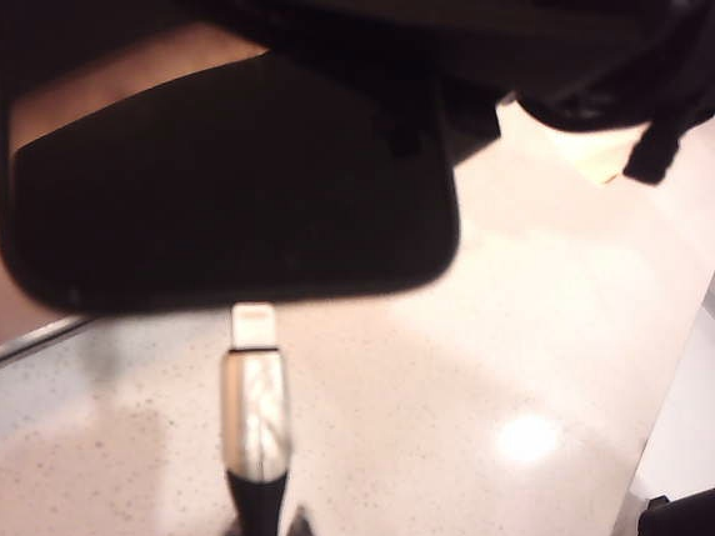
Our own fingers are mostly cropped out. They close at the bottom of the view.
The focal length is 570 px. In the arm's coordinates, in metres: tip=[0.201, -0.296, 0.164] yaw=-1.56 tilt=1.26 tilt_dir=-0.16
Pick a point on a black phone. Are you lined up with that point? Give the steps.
Black phone: pixel (249, 178)
Where the gripper would land if lowered vertically: below the picture
Error right in the picture ≈ -0.024 m
Error up in the picture ≈ 0.042 m
Picture right, in the arm's axes = (cos(yaw), sin(yaw)) = (cos(-1.56), sin(-1.56)) = (0.011, -1.000)
Picture up, in the arm's axes = (-sin(yaw), cos(yaw)) = (1.000, 0.011)
Move = error right · picture right + error up · picture up = -0.024 · (0.011, -1.000) + 0.042 · (1.000, 0.011) = (0.042, 0.024) m
New position = tip + move = (0.201, -0.296) + (0.042, 0.024) = (0.243, -0.272) m
Length of the move = √(0.042² + 0.024²) = 0.048 m
Lined up (within 0.02 m)? 0.048 ≥ 0.02, so no
